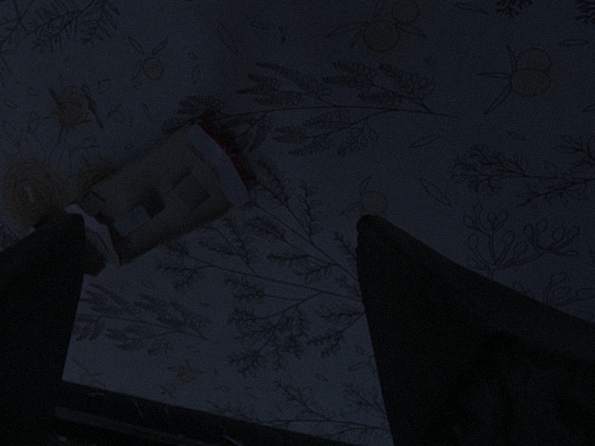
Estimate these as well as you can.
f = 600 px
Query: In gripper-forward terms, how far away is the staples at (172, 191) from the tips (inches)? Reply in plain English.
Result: About 2.5 inches, forward only.
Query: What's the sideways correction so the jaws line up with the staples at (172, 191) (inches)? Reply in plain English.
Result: For the staples at (172, 191): 0.8 inches to the left.
